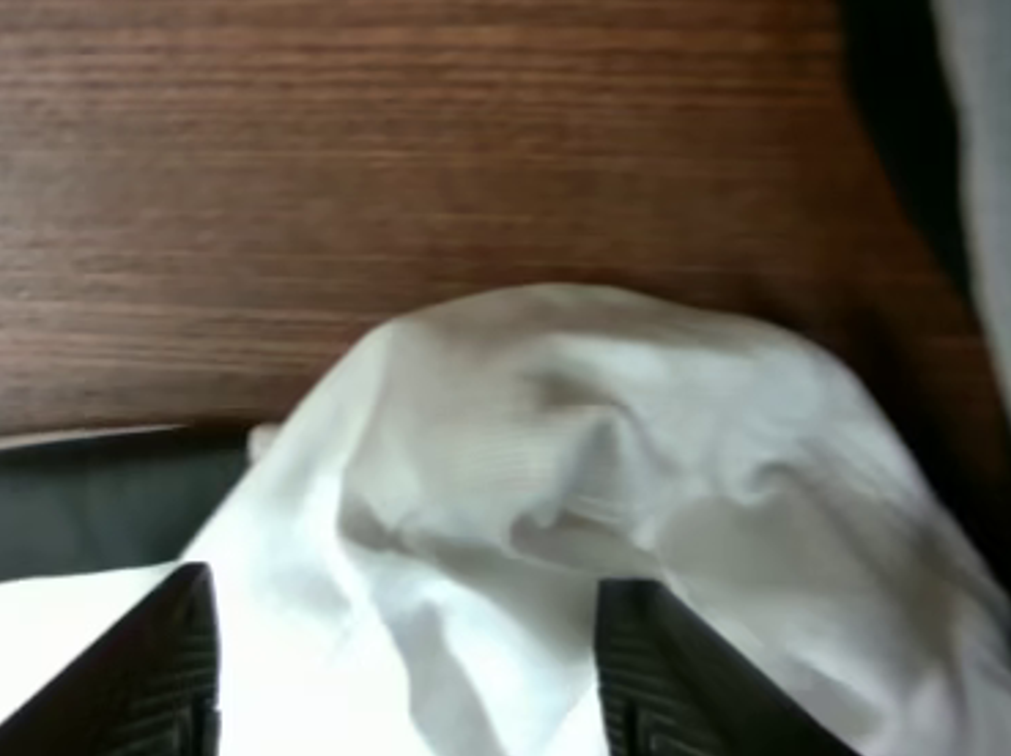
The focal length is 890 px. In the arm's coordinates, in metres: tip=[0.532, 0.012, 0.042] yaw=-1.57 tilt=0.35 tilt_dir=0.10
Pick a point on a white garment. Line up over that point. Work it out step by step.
White garment: pixel (560, 436)
Where the gripper would land: (433, 529)
Offset right in the image ~ 0.016 m
Offset up in the image ~ 0.013 m
Image right, in the arm's axes = (cos(yaw), sin(yaw)) = (cos(-1.57), sin(-1.57)) = (0.001, -1.000)
Image up, in the arm's axes = (-sin(yaw), cos(yaw)) = (1.000, 0.001)
Move = offset right * image right + offset up * image up = 0.016 * (0.001, -1.000) + 0.013 * (1.000, 0.001) = (0.013, -0.016) m
Goal = tip + move = (0.532, 0.012) + (0.013, -0.016) = (0.545, -0.004) m
Length of the move = sqrt(0.013**2 + (-0.016)**2) = 0.021 m
Already lined up (within 0.02 m)? 0.021 >= 0.02, so no
